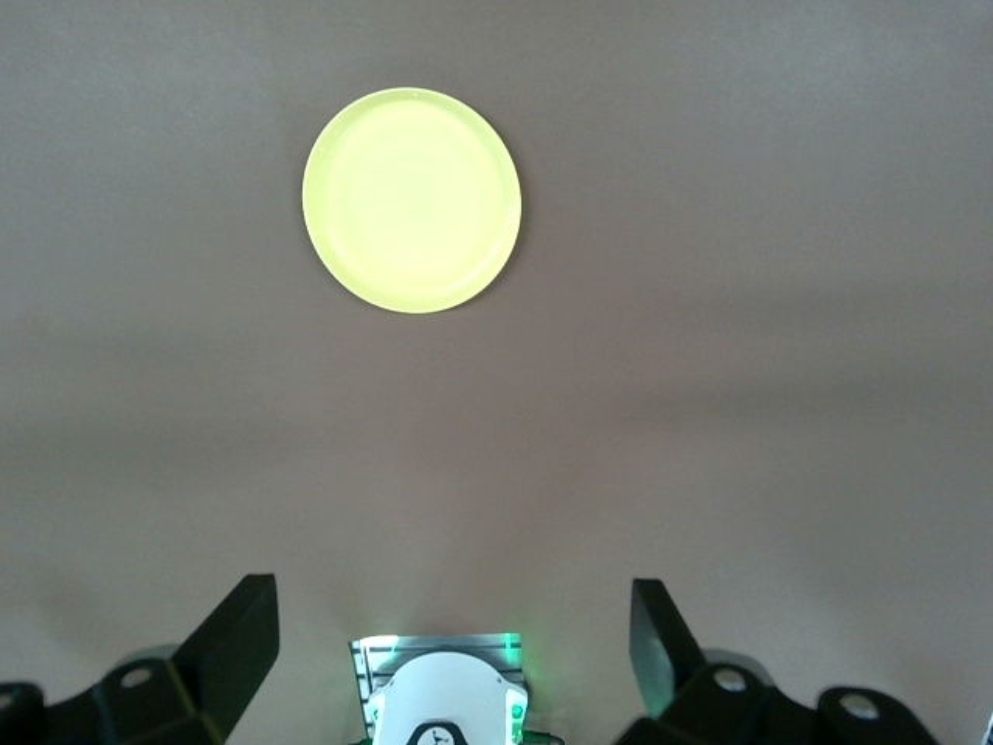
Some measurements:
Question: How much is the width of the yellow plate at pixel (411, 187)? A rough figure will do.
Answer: Roughly 19 centimeters

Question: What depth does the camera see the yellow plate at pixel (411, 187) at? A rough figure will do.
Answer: Roughly 52 centimeters

